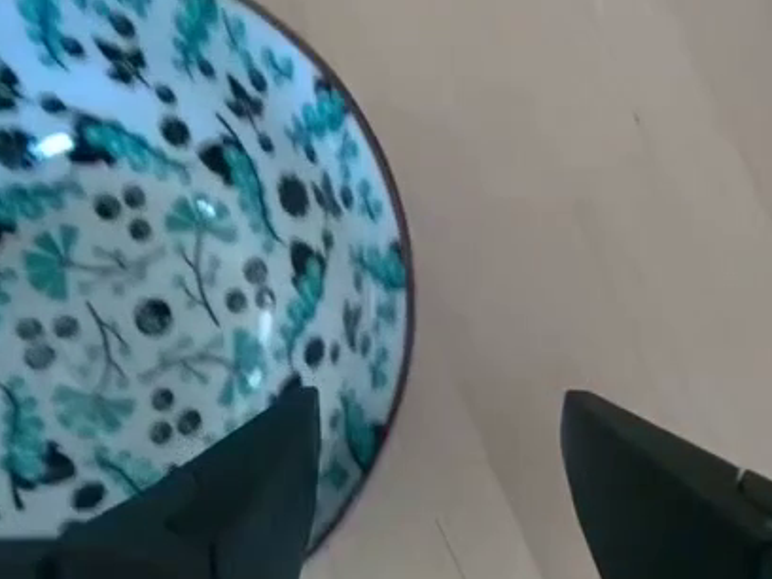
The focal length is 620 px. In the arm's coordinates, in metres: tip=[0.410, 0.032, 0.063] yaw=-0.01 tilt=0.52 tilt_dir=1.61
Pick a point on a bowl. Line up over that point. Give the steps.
Bowl: at (97, 248)
Spot straight below the gripper: (435, 425)
Gap right in the image ≈ -0.082 m
Gap up in the image ≈ 0.042 m
Image right, in the arm's axes = (cos(yaw), sin(yaw)) = (cos(-0.01), sin(-0.01)) = (1.000, -0.010)
Image up, in the arm's axes = (-sin(yaw), cos(yaw)) = (0.010, 1.000)
Move = gap right * image right + gap up * image up = -0.082 * (1.000, -0.010) + 0.042 * (0.010, 1.000) = (-0.082, 0.043) m
Goal = tip + move = (0.410, 0.032) + (-0.082, 0.043) = (0.328, 0.075) m
Length of the move = sqrt((-0.082)^2 + 0.043^2) = 0.093 m
Already lined up (within 0.02 m)? 0.093 >= 0.02, so no
